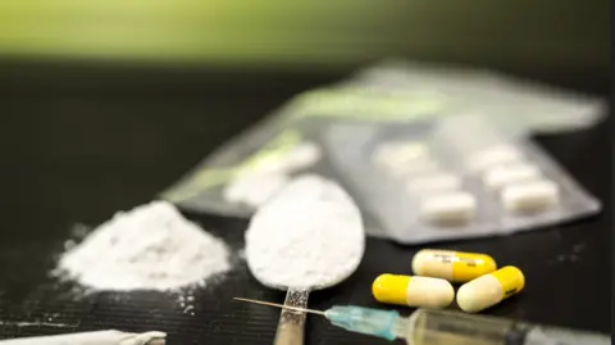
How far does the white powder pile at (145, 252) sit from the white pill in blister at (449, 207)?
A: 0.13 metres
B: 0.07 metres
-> B
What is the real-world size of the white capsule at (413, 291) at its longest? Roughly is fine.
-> 0.02 metres
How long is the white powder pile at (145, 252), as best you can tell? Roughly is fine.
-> 0.04 metres
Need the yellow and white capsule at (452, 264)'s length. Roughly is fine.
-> 0.02 metres
